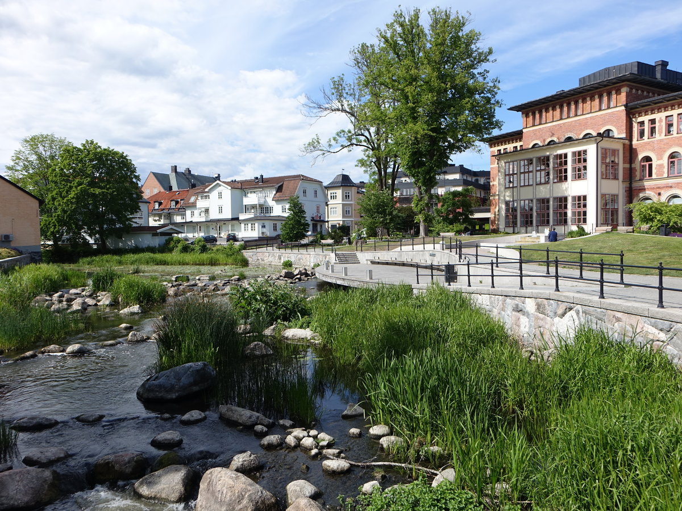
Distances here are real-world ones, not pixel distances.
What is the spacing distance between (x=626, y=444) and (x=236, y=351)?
8248 millimetres

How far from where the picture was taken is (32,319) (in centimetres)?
1330

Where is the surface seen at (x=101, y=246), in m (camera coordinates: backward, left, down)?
(-50.88, 27.83, -1.09)

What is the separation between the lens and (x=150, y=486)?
5.66m

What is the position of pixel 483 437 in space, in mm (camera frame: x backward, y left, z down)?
(-5711, -1857, 2376)

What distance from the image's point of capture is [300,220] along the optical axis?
170 feet

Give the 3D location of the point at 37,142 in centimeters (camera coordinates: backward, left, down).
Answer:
(-5644, 3908, -1454)

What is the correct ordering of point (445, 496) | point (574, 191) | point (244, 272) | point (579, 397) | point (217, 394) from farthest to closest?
1. point (574, 191)
2. point (244, 272)
3. point (217, 394)
4. point (579, 397)
5. point (445, 496)

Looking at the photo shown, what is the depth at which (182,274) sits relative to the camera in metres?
32.3

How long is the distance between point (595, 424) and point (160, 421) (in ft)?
22.4

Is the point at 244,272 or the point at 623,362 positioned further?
the point at 244,272

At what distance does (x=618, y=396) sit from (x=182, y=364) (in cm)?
829

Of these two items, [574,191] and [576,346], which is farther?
[574,191]

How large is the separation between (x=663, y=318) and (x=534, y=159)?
38700 millimetres

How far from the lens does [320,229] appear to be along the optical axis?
77688 millimetres

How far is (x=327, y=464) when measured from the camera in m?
6.02

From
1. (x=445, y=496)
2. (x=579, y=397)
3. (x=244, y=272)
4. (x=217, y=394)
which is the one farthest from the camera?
(x=244, y=272)

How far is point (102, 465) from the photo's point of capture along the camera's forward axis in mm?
6133

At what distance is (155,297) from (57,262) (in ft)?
103

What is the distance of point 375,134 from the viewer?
44.7m

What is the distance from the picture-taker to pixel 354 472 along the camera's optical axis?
19.6 ft

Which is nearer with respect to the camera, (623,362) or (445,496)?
(445,496)

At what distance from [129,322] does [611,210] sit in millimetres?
38892
